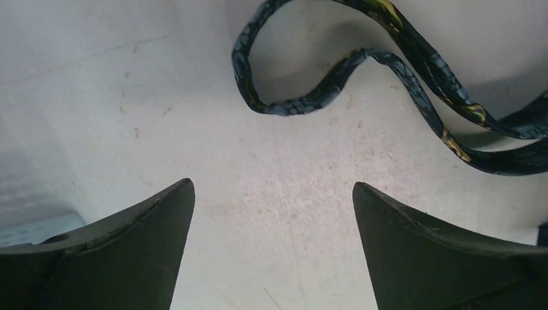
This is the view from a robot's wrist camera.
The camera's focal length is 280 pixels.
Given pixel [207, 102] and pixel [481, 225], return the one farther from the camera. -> pixel [481, 225]
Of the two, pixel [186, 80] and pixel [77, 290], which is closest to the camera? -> pixel [77, 290]
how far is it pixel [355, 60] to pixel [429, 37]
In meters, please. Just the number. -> 0.064
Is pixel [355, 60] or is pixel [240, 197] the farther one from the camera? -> pixel [240, 197]
